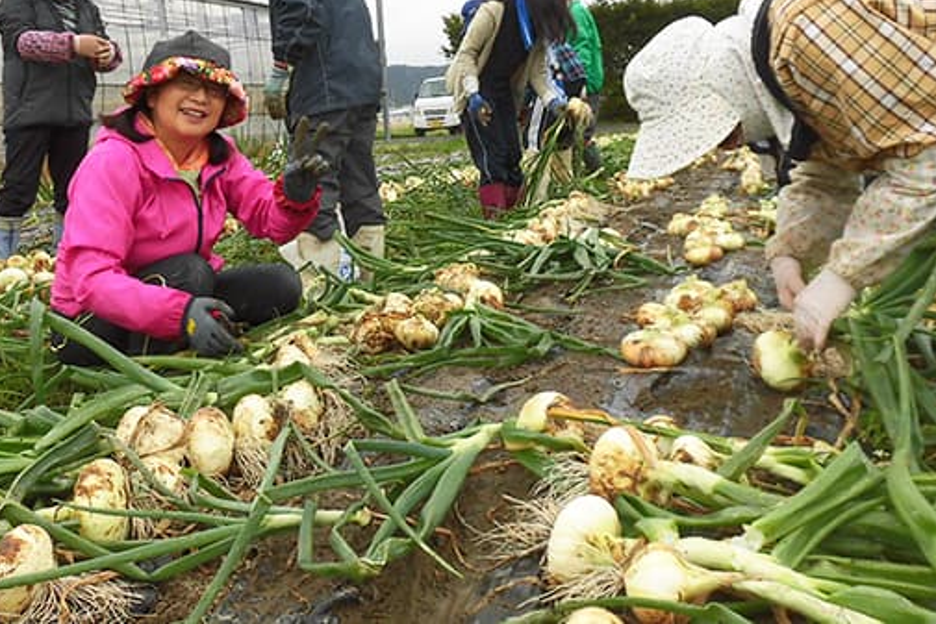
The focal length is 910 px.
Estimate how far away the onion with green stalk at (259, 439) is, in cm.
160.6
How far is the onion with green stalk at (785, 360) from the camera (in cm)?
175.4
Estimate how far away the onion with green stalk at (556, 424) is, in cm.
139.0
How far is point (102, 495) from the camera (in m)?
1.359
